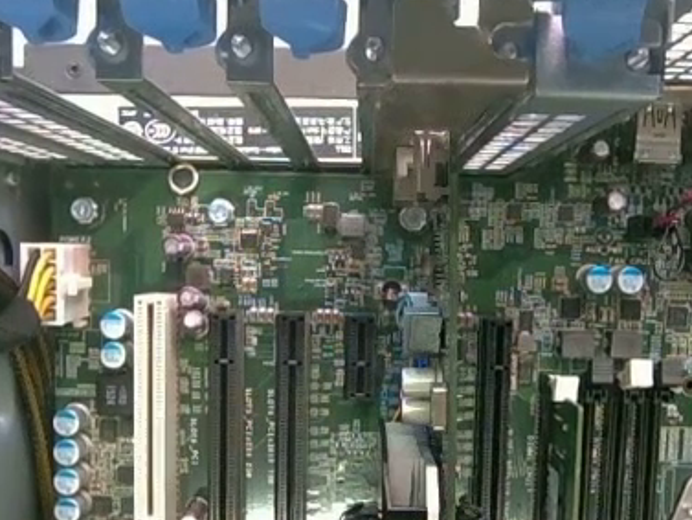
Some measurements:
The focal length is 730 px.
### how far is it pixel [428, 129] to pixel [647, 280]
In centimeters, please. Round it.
11 cm

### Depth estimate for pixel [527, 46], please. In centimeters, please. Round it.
11 cm

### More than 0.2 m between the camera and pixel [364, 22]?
Nope

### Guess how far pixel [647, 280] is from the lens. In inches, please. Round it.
9 in

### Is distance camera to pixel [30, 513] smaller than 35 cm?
Yep

